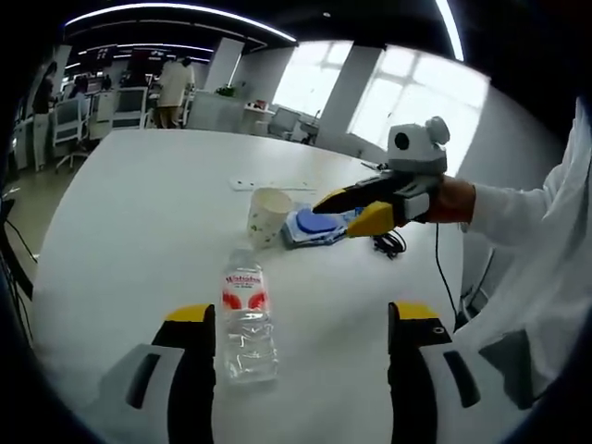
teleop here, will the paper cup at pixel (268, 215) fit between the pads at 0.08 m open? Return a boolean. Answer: true
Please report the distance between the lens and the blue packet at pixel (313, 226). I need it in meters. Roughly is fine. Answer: Estimated at 0.41 m.
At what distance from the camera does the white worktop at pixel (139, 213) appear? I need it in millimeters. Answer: It's about 256 mm away.
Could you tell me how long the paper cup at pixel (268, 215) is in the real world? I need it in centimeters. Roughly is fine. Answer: Best guess, 10 cm.
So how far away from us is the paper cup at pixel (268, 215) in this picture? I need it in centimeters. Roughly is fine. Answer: About 28 cm from the camera.
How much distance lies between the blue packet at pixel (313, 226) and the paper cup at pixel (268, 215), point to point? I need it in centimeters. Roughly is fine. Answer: 15 cm
